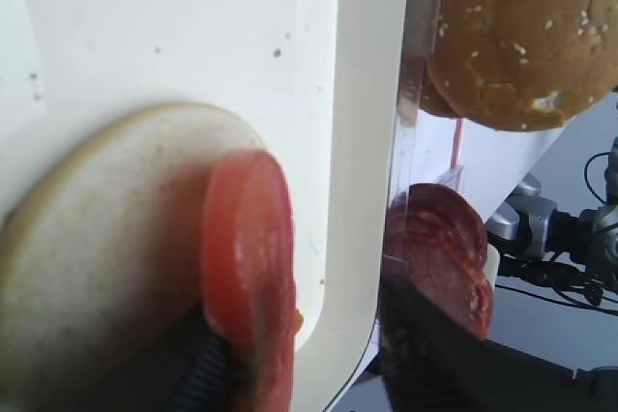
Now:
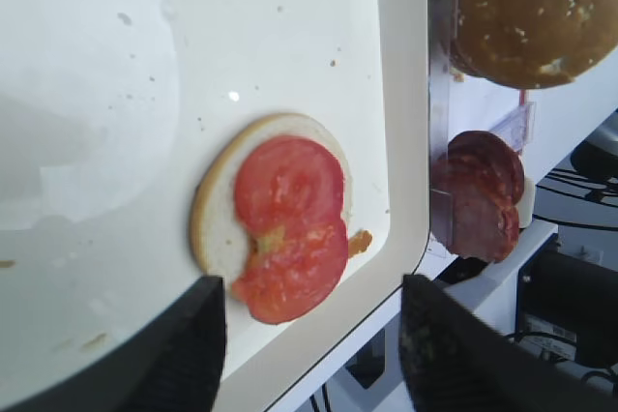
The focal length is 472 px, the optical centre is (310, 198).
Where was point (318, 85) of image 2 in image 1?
[255, 78]
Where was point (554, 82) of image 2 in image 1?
[543, 124]
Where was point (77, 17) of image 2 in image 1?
out of view
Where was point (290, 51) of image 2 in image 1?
[219, 9]
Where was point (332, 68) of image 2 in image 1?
[274, 59]
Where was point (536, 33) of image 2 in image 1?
[539, 53]
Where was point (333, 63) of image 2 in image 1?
[277, 52]
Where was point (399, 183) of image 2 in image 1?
[343, 243]
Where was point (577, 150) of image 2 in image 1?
hidden
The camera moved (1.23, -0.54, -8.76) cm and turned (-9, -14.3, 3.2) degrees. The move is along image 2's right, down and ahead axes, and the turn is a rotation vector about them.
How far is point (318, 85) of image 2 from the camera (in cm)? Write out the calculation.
In image 1: (255, 78)
Lens distortion: small
Corrected for the turn = (255, 78) rotated by (9, 14.3, -3.2) degrees = (365, -5)
Shift in y = -5 − 85 = -90 px
Pixels from centre = -5 − 198 = -203 px
Depth = (focal length × move down − pixels from centre × move ahead) ÷ shift = (472 × (-0.54) − (-203) × (-8.76)) ÷ (-90) = (-254.88 − 1778.28) ÷ (-90) = -2033.16 ÷ (-90) = 22.6 cm
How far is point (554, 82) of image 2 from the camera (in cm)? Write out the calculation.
In image 1: (543, 124)
Lens distortion: small
Corrected for the turn = (543, 124) rotated by (9, 14.3, -3.2) degrees = (722, 4)
Shift in x = 722 − 554 = 168 px
Pixels from centre = 722 − 310 = 412 px
Depth = (focal length × move right − pixels from centre × move ahead) ÷ shift = (472 × 1.23 − 412 × (-8.76)) ÷ 168 = (580.56 − (-3609.12)) ÷ 168 = 4189.68 ÷ 168 = 24.9 cm
